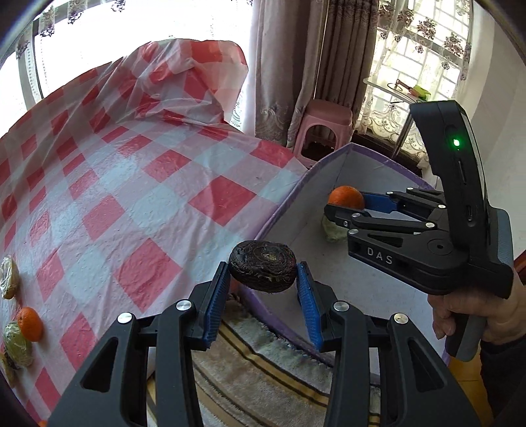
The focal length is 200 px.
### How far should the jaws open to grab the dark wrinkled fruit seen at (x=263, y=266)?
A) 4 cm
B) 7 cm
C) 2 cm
A) 4 cm

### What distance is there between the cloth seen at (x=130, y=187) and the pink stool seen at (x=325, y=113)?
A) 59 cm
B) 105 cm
B) 105 cm

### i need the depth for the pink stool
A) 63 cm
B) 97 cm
B) 97 cm

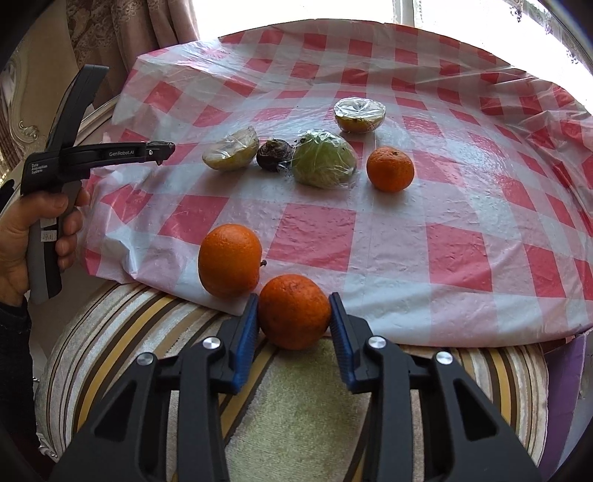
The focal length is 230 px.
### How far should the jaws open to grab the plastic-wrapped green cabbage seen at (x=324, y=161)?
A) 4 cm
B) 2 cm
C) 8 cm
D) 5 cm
D) 5 cm

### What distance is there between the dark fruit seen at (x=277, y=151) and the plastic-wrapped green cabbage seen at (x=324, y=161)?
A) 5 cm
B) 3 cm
A) 5 cm

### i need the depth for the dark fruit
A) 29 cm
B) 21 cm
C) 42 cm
B) 21 cm

